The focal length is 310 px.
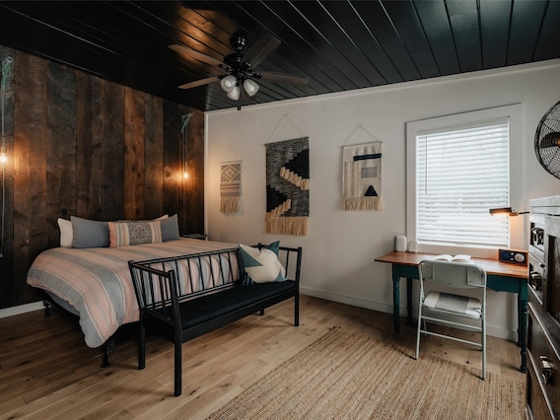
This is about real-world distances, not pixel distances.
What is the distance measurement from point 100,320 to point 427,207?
10.4ft

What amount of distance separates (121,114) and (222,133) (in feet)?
4.92

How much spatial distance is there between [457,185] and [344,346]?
76.4 inches

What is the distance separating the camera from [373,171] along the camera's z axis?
3.61 meters

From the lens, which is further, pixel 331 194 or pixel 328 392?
pixel 331 194

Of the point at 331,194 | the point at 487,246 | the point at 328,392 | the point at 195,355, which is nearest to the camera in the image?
the point at 328,392

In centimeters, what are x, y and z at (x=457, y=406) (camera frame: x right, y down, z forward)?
(108, 120, 192)

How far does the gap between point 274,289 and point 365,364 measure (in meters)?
0.93

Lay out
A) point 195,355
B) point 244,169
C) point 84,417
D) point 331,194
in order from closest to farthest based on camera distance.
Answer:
point 84,417 → point 195,355 → point 331,194 → point 244,169

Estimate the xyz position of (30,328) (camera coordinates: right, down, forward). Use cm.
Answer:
(-236, 112, 284)

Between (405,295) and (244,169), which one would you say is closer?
(405,295)

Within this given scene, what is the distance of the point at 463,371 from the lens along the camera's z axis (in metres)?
2.32

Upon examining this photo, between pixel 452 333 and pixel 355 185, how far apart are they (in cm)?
180

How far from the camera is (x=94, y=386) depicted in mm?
2000

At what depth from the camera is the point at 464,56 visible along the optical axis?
9.26 ft

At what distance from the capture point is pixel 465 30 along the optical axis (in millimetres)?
2419

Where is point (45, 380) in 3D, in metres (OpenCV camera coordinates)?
(-1.60, 1.16, 2.06)

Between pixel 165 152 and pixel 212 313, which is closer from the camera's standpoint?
pixel 212 313

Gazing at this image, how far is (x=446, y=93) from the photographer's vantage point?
10.6ft

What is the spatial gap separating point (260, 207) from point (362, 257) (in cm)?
166

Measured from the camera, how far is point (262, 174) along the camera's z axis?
14.9 feet

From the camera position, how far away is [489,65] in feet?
9.72

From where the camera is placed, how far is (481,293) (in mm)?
3014
